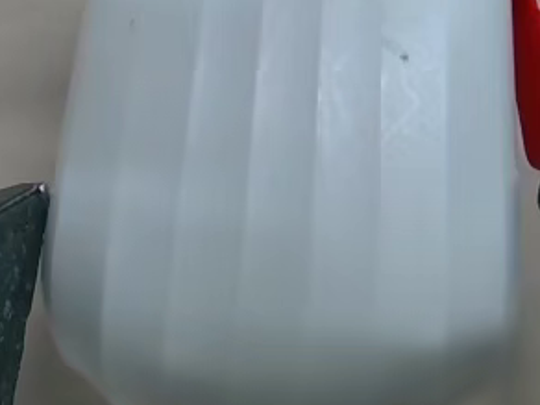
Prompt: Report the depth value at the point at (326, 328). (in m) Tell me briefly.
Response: The point at (326, 328) has a depth from the camera of 0.081m.

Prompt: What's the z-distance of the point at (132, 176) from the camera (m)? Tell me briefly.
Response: Seen from the camera, the point at (132, 176) lies at a depth of 0.088m.

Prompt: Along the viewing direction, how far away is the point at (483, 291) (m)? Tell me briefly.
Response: Seen from the camera, the point at (483, 291) lies at a depth of 0.083m.

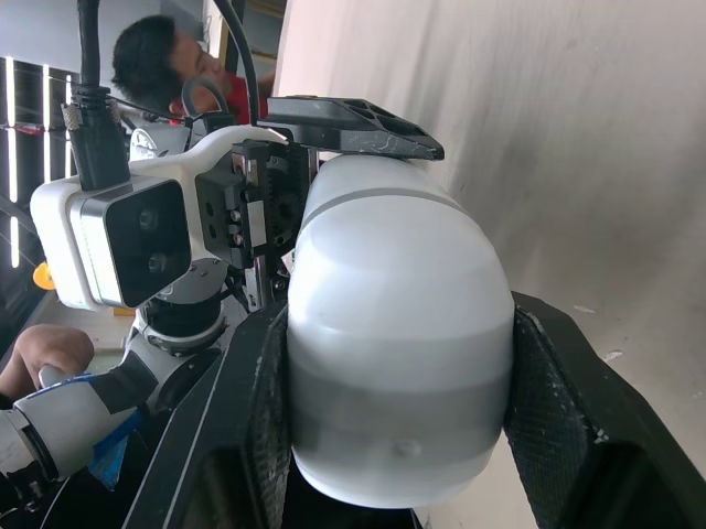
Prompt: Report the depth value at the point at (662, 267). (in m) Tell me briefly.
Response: The point at (662, 267) has a depth from the camera of 0.117m.

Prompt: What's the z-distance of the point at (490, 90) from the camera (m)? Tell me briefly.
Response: Seen from the camera, the point at (490, 90) lies at a depth of 0.187m.

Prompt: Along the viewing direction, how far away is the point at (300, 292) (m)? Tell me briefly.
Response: Seen from the camera, the point at (300, 292) lies at a depth of 0.076m.

